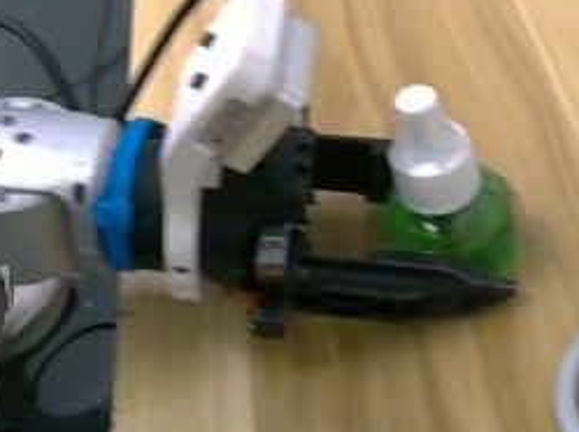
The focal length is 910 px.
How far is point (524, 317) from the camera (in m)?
0.314
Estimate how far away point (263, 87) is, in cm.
27.3
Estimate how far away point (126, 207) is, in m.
0.314
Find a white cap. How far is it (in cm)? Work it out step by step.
Location: (435, 166)
Edges: (418, 84), (444, 212)
Size in the image = √((444 - 418)² + (212 - 84)²) = 131 px
True size ≈ 4.4 cm
Depth = focal length × true size / size in the image = 910 × 4.4 / 131 = 30.6 cm
